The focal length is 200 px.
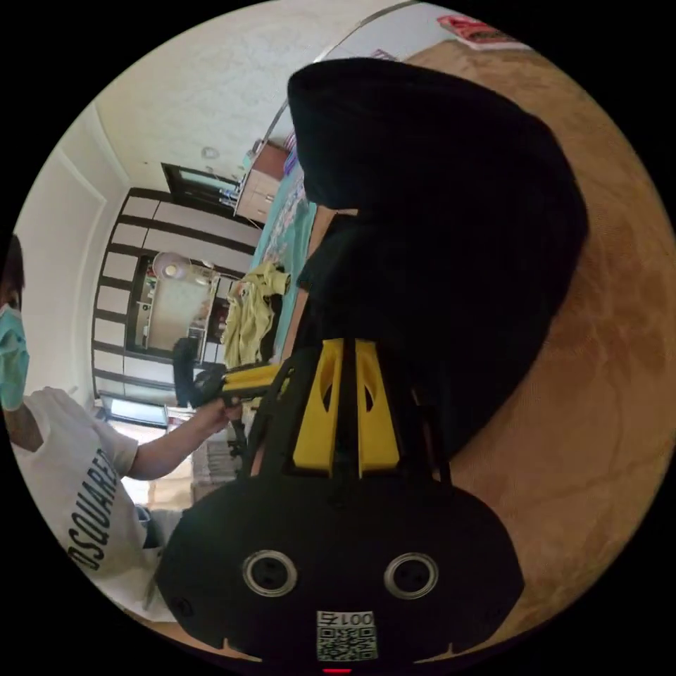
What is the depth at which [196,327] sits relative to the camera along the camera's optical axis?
3.599 m

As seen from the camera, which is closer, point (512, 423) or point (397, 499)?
point (397, 499)

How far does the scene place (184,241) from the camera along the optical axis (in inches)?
109.05

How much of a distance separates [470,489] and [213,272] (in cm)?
345.3

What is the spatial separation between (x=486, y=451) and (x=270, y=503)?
0.591ft

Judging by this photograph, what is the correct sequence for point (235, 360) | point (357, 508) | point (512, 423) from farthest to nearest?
point (235, 360) → point (512, 423) → point (357, 508)

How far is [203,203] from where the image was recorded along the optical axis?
106.11 inches

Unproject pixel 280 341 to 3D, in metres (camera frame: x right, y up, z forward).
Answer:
(-0.178, 0.012, 0.568)

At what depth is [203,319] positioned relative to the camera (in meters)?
3.645

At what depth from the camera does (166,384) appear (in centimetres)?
325.0

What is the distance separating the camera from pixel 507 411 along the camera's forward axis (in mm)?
127

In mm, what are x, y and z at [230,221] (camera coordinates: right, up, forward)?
(-2180, 2452, 3124)

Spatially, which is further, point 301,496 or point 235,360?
point 235,360

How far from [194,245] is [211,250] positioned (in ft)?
1.191

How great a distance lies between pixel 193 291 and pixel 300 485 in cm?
466.0

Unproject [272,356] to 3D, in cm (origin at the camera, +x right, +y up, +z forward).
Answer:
(-21.4, -3.3, 60.0)

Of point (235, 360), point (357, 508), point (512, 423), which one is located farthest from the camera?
point (235, 360)

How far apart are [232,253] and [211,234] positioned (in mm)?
580

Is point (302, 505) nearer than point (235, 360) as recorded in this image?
Yes

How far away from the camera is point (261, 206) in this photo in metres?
2.060

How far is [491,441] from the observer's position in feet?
0.433

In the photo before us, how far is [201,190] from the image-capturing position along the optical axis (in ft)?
7.639

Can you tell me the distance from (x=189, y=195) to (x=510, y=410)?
4.806 meters
